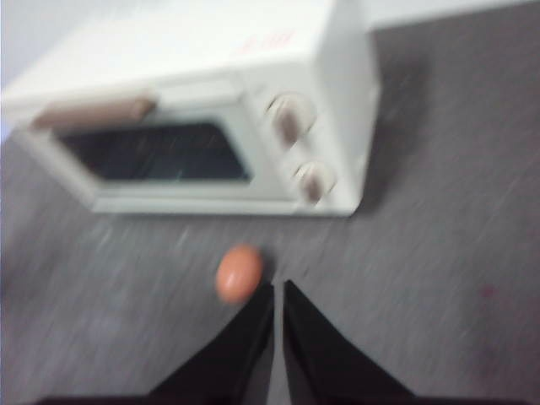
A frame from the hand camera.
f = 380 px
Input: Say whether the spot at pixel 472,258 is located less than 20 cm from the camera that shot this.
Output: no
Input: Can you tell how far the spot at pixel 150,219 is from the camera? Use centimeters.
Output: 51.0 cm
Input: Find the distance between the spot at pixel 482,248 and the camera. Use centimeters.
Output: 34.0 cm
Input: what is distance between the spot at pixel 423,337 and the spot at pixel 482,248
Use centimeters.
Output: 10.0 cm
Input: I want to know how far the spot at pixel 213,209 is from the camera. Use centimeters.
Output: 44.6 cm
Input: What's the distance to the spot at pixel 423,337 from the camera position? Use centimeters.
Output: 30.6 cm
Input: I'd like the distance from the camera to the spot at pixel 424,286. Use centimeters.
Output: 33.3 cm
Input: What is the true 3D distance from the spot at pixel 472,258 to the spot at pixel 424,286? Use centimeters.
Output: 4.9 cm
